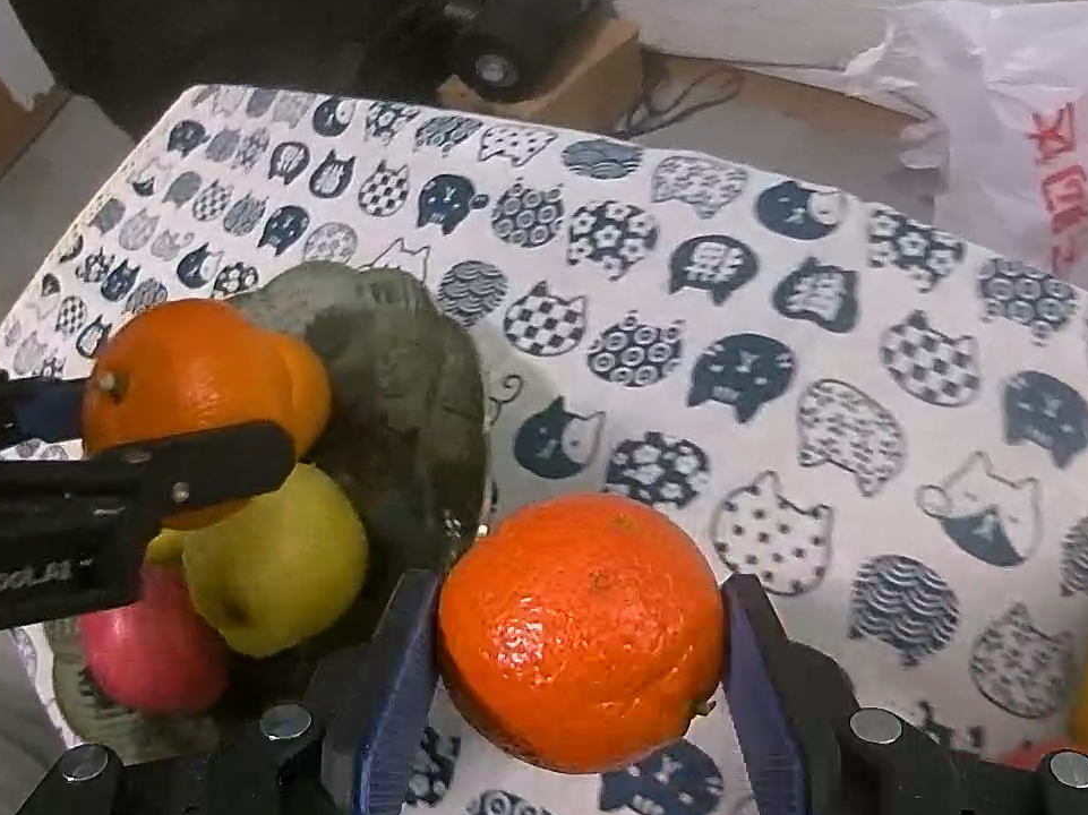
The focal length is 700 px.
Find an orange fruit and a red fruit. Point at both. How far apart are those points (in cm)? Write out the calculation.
Orange fruit: pixel (583, 623), depth ≈ 10.0 cm
Red fruit: pixel (155, 653), depth ≈ 21.9 cm
Offset across the image ≈ 17.1 cm
Depth offset = 21.9 − 10.0 = 11.9 cm
Straight-line distance = √(offset across the image² + depth offset²) = √(17.1² + 11.9²) = 20.8 cm
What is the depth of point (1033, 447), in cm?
21.9
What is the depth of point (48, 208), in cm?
145.6
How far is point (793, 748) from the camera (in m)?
0.074
